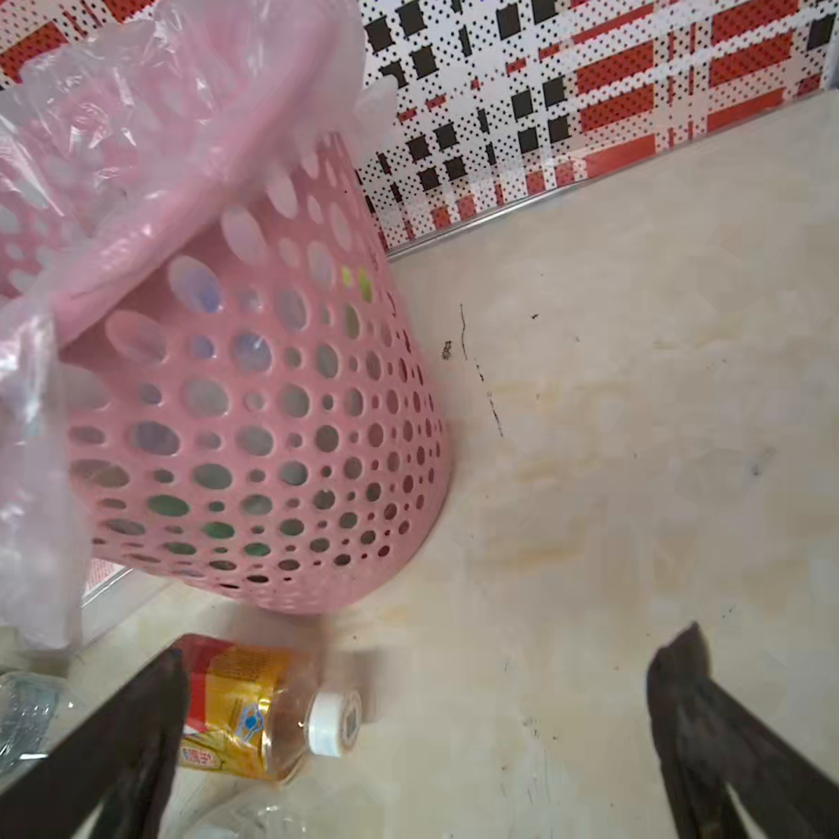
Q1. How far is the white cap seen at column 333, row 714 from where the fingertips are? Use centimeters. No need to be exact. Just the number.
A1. 19

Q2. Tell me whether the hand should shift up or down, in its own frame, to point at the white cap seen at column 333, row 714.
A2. down

